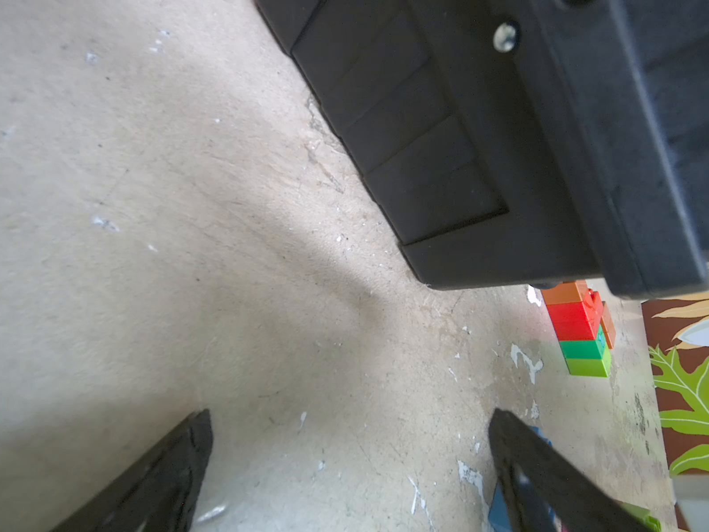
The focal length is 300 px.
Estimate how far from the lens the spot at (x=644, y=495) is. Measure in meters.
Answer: I'd estimate 0.407 meters.
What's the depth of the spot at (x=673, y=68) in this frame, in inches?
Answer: Roughly 3.0 inches from the viewpoint.
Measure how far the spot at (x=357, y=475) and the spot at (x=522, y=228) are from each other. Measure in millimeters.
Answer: Around 122 millimeters.
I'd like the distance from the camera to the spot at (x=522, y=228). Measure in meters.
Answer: Its depth is about 0.121 meters.
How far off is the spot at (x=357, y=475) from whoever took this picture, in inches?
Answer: About 5.2 inches.
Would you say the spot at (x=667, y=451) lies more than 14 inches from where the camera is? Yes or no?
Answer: yes
